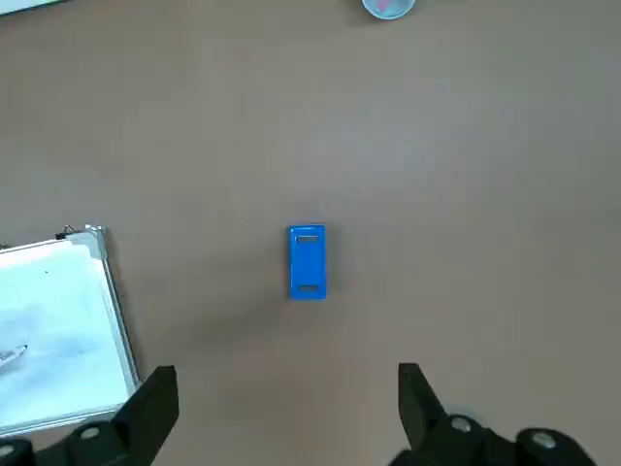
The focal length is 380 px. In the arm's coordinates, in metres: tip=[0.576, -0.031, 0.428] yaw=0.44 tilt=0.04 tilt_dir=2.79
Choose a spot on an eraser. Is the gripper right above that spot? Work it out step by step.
Eraser: at (308, 260)
Spot straight below the gripper: (314, 249)
Offset right in the image: about -0.009 m
Offset up in the image: about -0.017 m
Image right, in the arm's axes = (cos(yaw), sin(yaw)) = (cos(0.44), sin(0.44)) = (0.905, 0.426)
Image up, in the arm's axes = (-sin(yaw), cos(yaw)) = (-0.426, 0.905)
Move = offset right * image right + offset up * image up = -0.009 * (0.905, 0.426) + (-0.017) * (-0.426, 0.905) = (-0.001, -0.019) m
Goal = tip + move = (0.576, -0.031) + (-0.001, -0.019) = (0.575, -0.050) m
Length of the move = sqrt((-0.001)^2 + (-0.019)^2) = 0.019 m
Lined up (within 0.02 m)? 0.019 < 0.02, so yes
